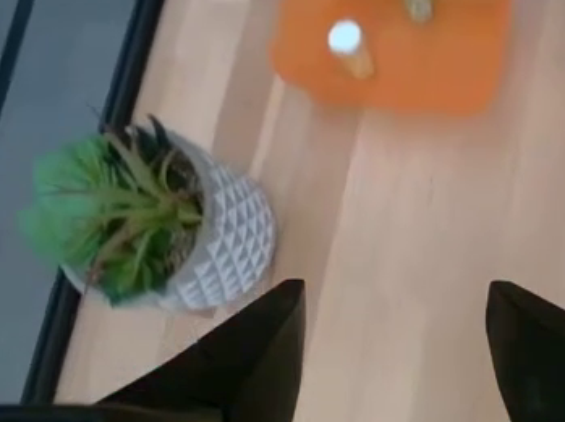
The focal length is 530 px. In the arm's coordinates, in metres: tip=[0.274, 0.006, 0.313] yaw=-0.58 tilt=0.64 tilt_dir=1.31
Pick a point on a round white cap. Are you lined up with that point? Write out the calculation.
Round white cap: pixel (345, 33)
Where the gripper would land if lowered vertically: (456, 344)
Gap right in the image ≈ -0.072 m
Gap up in the image ≈ 0.243 m
Image right, in the arm's axes = (cos(yaw), sin(yaw)) = (cos(-0.58), sin(-0.58)) = (0.836, -0.548)
Image up, in the arm's axes = (-sin(yaw), cos(yaw)) = (0.548, 0.836)
Move = gap right × image right + gap up × image up = -0.072 × (0.836, -0.548) + 0.243 × (0.548, 0.836) = (0.073, 0.243) m
Goal = tip + move = (0.274, 0.006) + (0.073, 0.243) = (0.347, 0.249) m
Length of the move = √(0.073² + 0.243²) = 0.254 m
Lined up (within 0.02 m)? 0.254 ≥ 0.02, so no
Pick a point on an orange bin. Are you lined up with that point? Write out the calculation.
Orange bin: pixel (437, 60)
Where the gripper would land if lowered vertically: (456, 344)
Gap right in the image ≈ -0.003 m
Gap up in the image ≈ 0.245 m
Image right, in the arm's axes = (cos(yaw), sin(yaw)) = (cos(-0.58), sin(-0.58)) = (0.836, -0.548)
Image up, in the arm's axes = (-sin(yaw), cos(yaw)) = (0.548, 0.836)
Move = gap right × image right + gap up × image up = -0.003 × (0.836, -0.548) + 0.245 × (0.548, 0.836) = (0.132, 0.206) m
Goal = tip + move = (0.274, 0.006) + (0.132, 0.206) = (0.406, 0.212) m
Length of the move = √(0.132² + 0.206²) = 0.245 m
Lined up (within 0.02 m)? 0.245 ≥ 0.02, so no
